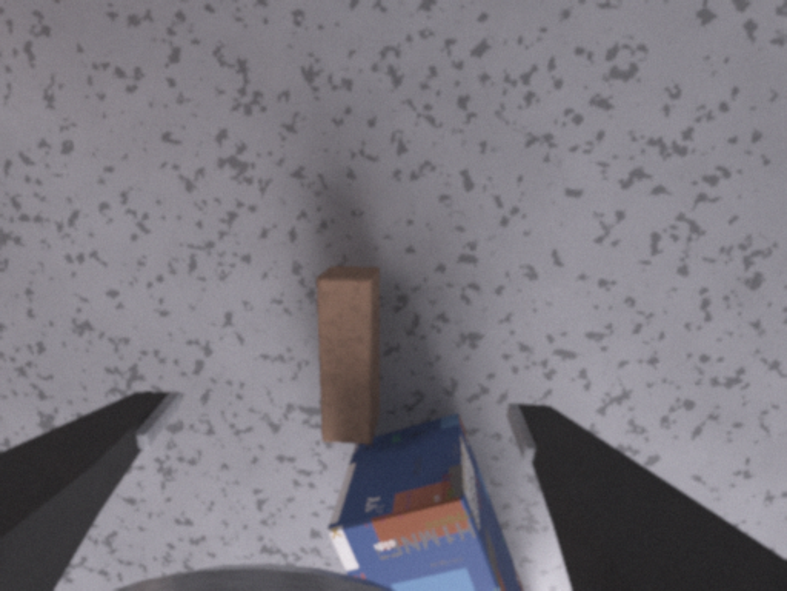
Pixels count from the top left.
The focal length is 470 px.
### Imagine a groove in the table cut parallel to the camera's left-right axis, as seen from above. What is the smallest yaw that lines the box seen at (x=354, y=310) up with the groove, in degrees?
90

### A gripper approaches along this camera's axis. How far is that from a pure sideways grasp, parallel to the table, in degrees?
75

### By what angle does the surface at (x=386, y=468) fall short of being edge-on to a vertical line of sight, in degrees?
0

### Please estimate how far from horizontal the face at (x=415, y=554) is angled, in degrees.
0

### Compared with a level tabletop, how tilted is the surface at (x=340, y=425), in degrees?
0

